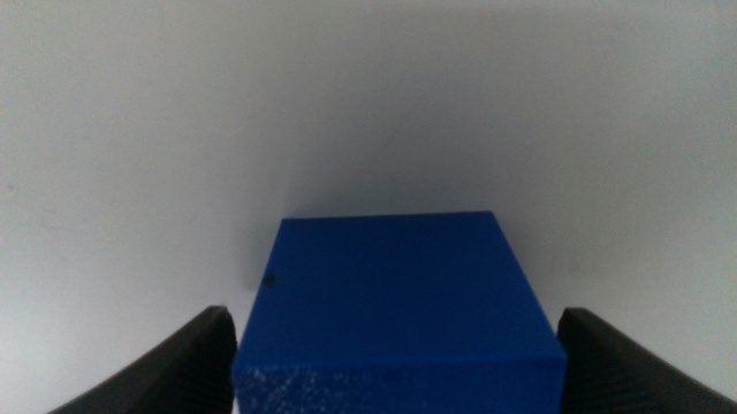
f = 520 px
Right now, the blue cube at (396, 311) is 3.6 cm from the gripper tips.
